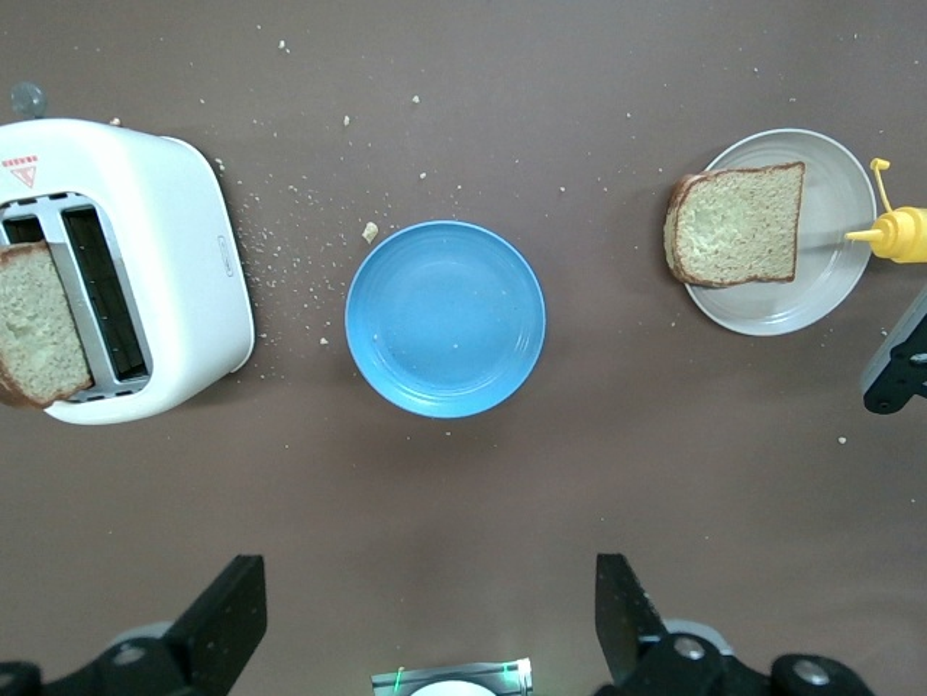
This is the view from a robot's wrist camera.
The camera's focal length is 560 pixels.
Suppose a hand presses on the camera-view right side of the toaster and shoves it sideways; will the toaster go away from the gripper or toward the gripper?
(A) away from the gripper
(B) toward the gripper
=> (A) away from the gripper
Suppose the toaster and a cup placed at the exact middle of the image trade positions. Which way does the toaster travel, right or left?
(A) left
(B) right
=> (B) right
